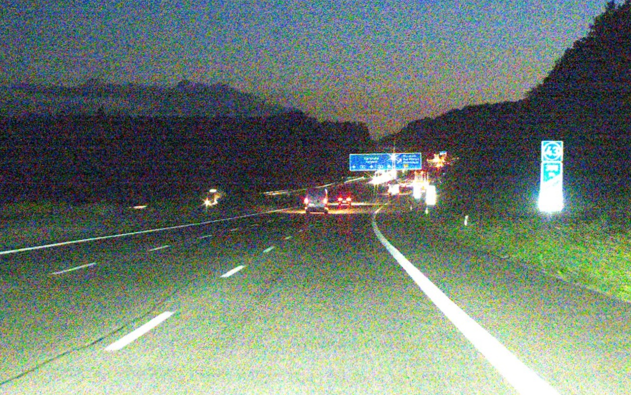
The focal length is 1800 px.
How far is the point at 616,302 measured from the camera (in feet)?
93.9

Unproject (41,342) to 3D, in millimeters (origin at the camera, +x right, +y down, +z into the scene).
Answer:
(-3005, 1581, 19739)

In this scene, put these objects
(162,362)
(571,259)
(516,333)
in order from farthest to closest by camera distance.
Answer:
1. (571,259)
2. (516,333)
3. (162,362)

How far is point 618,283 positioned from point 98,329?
41.1 feet

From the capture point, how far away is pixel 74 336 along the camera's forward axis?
2058 centimetres

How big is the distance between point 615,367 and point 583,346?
2.49 meters

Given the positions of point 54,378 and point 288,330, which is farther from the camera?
point 288,330

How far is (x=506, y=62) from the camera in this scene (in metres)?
57.0

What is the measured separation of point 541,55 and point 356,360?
40431 millimetres

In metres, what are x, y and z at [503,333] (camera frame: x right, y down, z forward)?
(2.26, 1.62, 21.50)

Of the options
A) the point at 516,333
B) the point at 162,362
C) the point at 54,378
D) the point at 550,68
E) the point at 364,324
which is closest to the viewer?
the point at 54,378

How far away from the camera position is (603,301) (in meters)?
28.6

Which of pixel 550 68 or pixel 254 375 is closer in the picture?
pixel 254 375

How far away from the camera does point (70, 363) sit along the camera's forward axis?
56.0ft

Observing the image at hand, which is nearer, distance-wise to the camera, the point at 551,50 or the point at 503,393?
the point at 503,393

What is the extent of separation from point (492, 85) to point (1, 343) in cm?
3920

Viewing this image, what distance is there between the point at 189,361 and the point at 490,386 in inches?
136

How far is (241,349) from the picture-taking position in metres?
19.1

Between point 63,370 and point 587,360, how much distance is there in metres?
5.23

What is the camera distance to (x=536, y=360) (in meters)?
18.0

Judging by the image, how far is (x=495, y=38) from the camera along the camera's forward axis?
57.2 metres

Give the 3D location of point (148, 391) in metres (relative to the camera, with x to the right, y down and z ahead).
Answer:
(-1.36, 1.57, 14.67)

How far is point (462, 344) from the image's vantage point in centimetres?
1990
